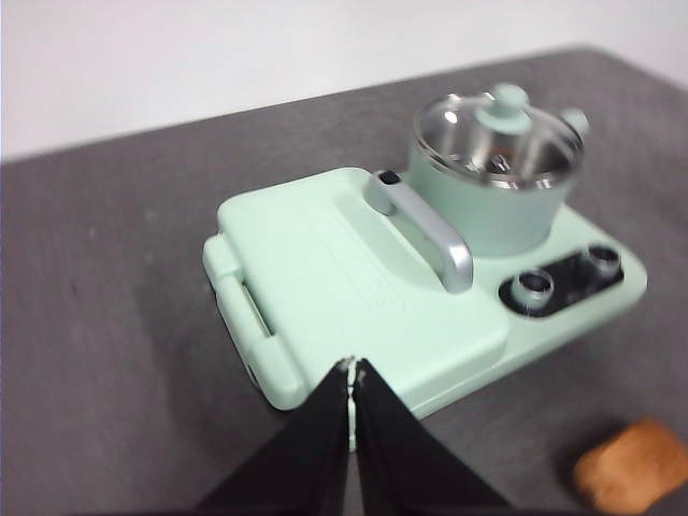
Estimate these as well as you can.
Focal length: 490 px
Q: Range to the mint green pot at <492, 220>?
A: 17.0 inches
